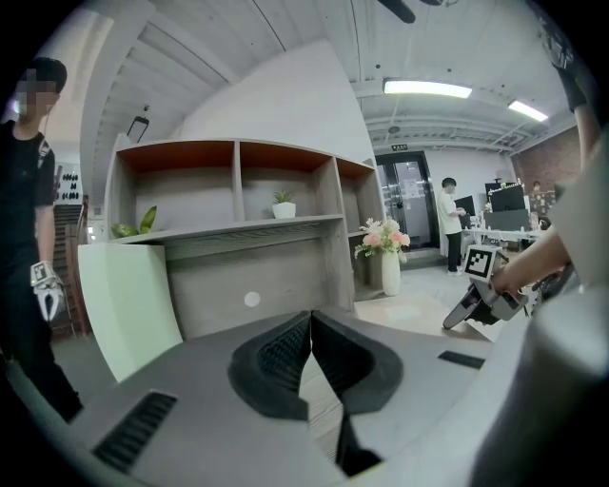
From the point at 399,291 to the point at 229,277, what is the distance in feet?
2.114

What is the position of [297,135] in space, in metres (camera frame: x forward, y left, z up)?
(0.718, 0.058, 0.617)

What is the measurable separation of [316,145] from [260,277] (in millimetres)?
765

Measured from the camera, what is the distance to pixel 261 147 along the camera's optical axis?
339mm

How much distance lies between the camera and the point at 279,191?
0.485 meters

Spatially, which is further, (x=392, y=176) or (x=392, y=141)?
(x=392, y=176)

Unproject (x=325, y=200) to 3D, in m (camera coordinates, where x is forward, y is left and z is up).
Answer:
(0.510, -0.068, 0.153)

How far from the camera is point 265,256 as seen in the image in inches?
17.71

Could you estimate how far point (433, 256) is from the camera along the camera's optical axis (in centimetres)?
267.5

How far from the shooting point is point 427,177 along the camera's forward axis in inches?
104.96

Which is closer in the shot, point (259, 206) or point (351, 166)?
point (259, 206)

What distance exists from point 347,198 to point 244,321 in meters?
0.661

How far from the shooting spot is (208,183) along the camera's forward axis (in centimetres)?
36.5

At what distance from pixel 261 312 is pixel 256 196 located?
15.15 inches

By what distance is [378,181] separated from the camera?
59.2cm

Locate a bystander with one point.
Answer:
[19, 189]

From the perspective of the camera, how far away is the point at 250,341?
6.3 cm

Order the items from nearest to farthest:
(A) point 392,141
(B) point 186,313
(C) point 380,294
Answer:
(B) point 186,313
(C) point 380,294
(A) point 392,141
